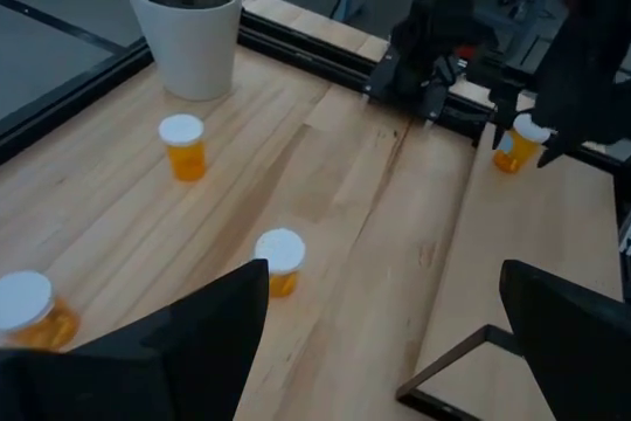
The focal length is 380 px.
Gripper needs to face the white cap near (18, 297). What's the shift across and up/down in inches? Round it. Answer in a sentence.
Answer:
The offset is 10 in to the left and 4 in down.
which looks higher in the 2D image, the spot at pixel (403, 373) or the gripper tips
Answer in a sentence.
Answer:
In the 2D image, the gripper tips appear higher than the spot at pixel (403, 373).
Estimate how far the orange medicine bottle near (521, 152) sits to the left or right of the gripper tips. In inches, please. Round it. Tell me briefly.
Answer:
Maybe 8 in to the right.
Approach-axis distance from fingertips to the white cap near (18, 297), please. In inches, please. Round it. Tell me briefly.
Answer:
6 in along the approach axis.
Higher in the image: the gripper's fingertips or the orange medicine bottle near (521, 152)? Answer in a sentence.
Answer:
In the image, the orange medicine bottle near (521, 152) appears higher than the gripper's fingertips.
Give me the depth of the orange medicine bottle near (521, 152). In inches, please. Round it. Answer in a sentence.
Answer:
The depth is 19 in.
